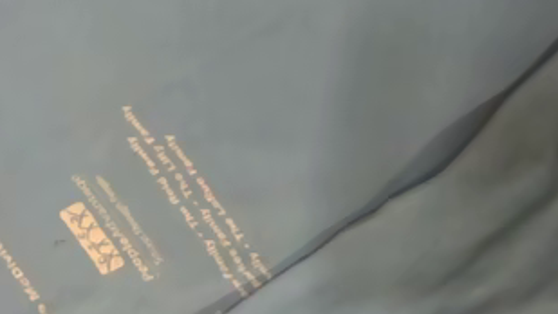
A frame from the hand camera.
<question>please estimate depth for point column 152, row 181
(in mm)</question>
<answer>roughly 284 millimeters</answer>
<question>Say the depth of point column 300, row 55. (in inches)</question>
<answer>roughly 9.6 inches</answer>
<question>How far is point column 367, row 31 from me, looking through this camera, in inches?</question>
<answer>roughly 9.2 inches</answer>
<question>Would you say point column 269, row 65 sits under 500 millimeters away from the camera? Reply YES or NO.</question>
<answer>YES</answer>
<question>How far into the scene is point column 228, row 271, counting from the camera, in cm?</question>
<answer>roughly 28.5 centimeters</answer>
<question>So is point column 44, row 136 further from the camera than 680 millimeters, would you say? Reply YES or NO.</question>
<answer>NO</answer>
